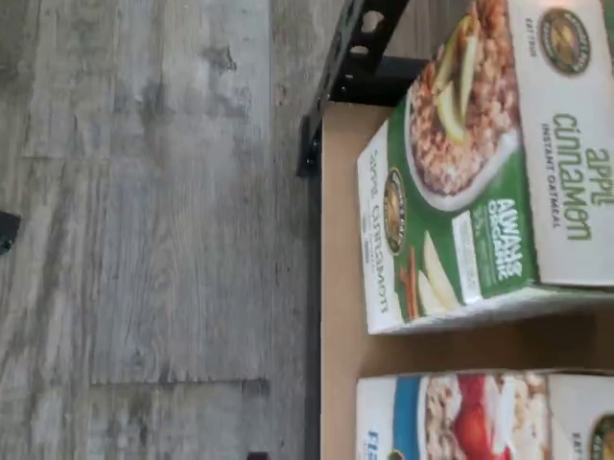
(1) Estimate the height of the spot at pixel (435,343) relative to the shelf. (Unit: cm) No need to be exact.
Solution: 0 cm
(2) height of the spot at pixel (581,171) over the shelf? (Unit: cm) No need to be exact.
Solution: 20 cm
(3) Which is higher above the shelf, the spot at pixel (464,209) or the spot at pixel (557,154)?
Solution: The spot at pixel (557,154)
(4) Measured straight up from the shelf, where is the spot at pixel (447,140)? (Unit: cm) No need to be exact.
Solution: 16 cm
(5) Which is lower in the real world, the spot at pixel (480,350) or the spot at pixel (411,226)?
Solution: The spot at pixel (480,350)
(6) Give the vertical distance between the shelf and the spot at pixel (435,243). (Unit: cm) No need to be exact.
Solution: 13 cm
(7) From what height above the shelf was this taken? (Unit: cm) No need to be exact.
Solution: 38 cm
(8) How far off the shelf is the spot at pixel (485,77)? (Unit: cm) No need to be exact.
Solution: 19 cm
